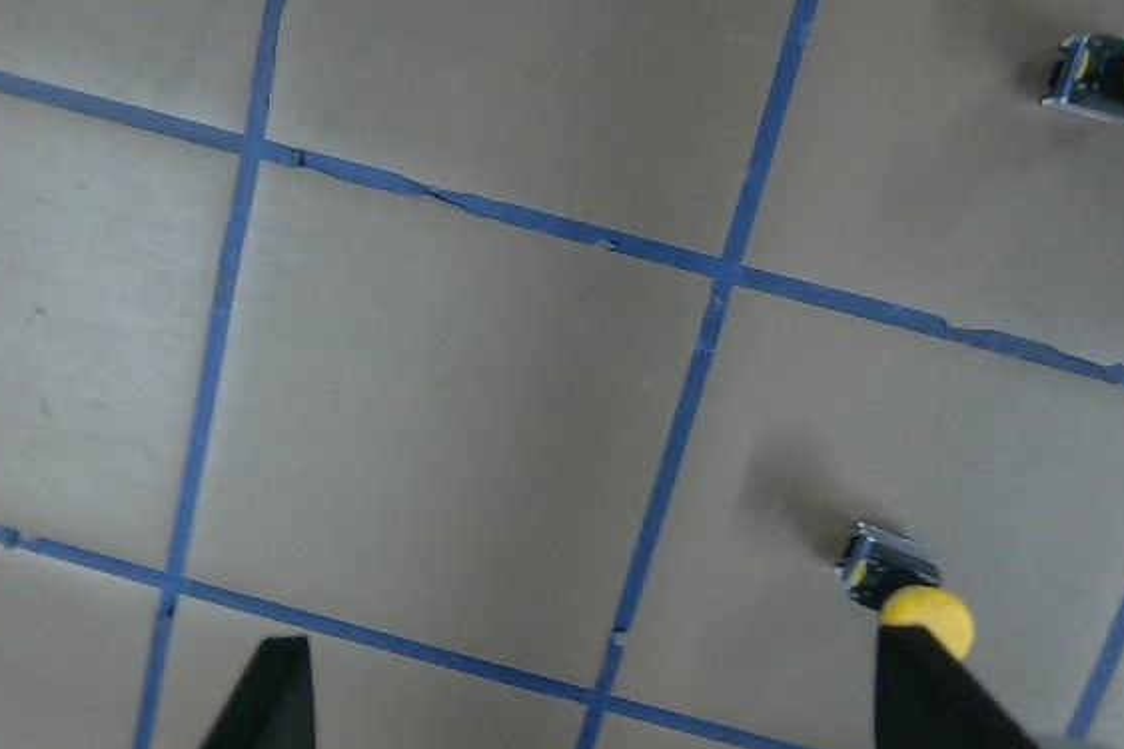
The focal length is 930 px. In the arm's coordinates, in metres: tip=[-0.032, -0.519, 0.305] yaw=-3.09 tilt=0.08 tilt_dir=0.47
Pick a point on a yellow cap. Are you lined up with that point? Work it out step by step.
Yellow cap: at (935, 608)
Where the gripper would land: (590, 354)
Gap right in the picture ≈ 0.148 m
Gap up in the picture ≈ -0.102 m
Picture right, in the arm's axes = (cos(yaw), sin(yaw)) = (cos(-3.09), sin(-3.09)) = (-0.999, -0.052)
Picture up, in the arm's axes = (-sin(yaw), cos(yaw)) = (0.052, -0.999)
Move = gap right × picture right + gap up × picture up = 0.148 × (-0.999, -0.052) + (-0.102) × (0.052, -0.999) = (-0.153, 0.094) m
Goal = tip + move = (-0.032, -0.519) + (-0.153, 0.094) = (-0.185, -0.425) m
Length of the move = √((-0.153)² + 0.094²) = 0.180 m
Lined up (within 0.02 m)? 0.180 ≥ 0.02, so no
